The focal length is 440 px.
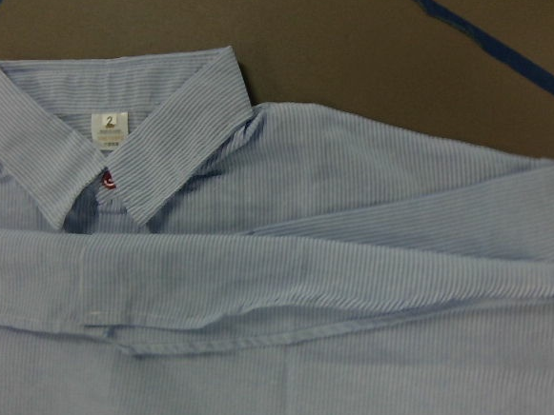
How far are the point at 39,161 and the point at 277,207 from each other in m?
0.161

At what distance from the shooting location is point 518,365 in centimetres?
25.4

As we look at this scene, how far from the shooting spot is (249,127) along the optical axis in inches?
11.03

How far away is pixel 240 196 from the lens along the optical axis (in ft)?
0.928

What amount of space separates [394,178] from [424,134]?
33 millimetres

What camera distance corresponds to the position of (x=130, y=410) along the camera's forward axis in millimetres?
284

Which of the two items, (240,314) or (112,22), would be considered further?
(112,22)

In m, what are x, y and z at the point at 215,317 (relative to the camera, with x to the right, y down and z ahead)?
(-0.037, 0.068, 0.273)

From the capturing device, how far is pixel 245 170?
0.926ft

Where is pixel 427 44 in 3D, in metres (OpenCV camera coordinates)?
(0.094, -0.102, 0.271)

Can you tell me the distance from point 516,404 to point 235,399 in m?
0.164

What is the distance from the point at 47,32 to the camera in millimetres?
304

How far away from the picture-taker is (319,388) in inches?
10.62

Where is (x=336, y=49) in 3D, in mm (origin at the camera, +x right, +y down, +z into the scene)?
(38, -101, 278)

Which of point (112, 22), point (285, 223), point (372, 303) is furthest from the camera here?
point (112, 22)

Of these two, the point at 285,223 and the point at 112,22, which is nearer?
the point at 285,223

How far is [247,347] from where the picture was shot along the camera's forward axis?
0.277 m

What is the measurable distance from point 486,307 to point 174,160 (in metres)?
0.208

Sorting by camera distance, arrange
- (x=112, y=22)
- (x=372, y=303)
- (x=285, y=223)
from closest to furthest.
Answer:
(x=372, y=303) < (x=285, y=223) < (x=112, y=22)

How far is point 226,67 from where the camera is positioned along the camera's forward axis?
283mm

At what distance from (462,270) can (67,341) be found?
25.0cm

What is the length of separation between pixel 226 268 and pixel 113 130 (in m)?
0.120
